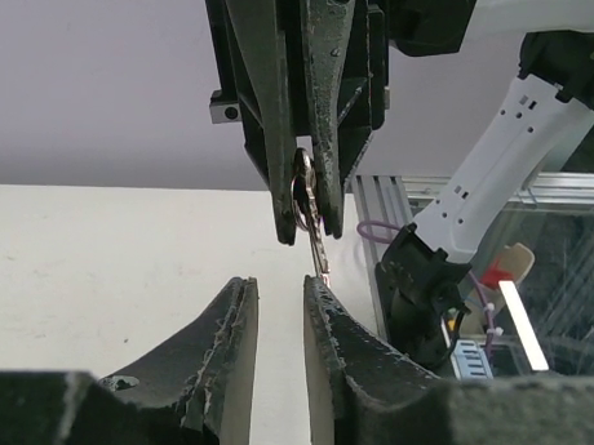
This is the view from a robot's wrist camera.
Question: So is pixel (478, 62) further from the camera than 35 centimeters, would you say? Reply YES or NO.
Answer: YES

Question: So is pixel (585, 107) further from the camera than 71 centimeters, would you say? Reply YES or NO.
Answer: NO

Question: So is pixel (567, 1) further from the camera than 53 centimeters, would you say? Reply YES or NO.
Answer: NO

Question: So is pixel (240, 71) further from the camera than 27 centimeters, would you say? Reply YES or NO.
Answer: NO

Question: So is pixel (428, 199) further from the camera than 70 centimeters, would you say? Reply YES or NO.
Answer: YES

